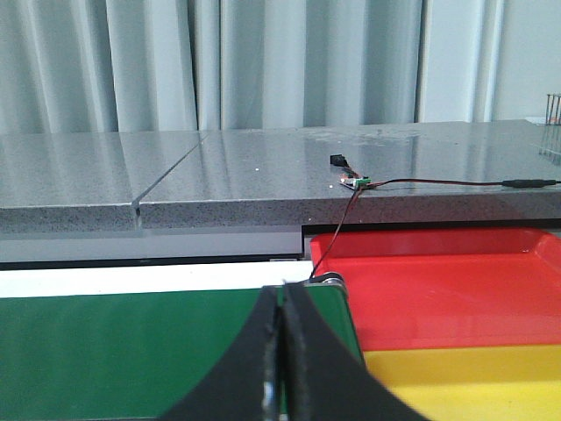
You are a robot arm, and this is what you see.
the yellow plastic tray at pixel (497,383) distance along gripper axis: 19 cm
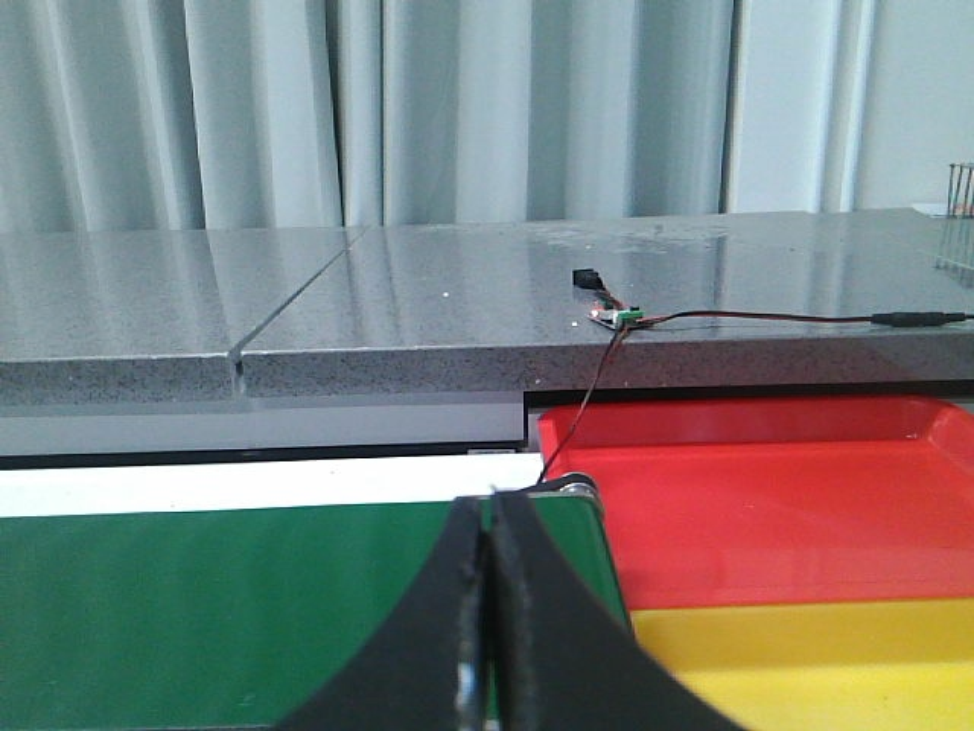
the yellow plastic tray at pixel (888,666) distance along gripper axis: 19 cm
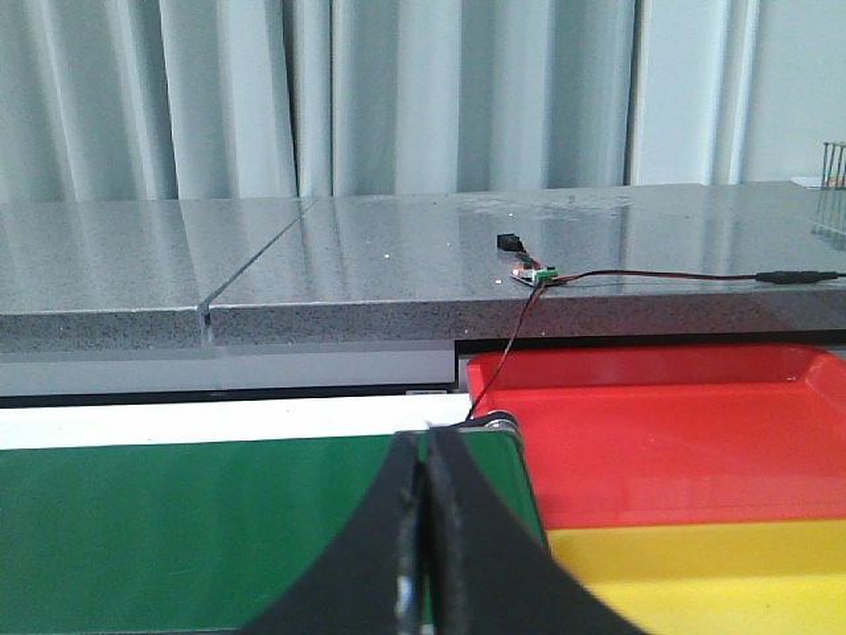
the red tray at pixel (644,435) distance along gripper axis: 35 cm
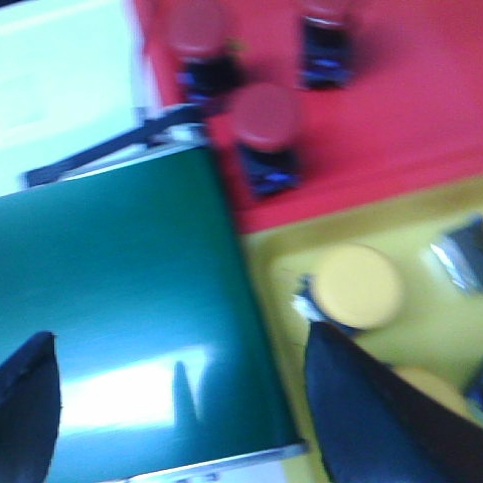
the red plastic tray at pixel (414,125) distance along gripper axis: 23 cm
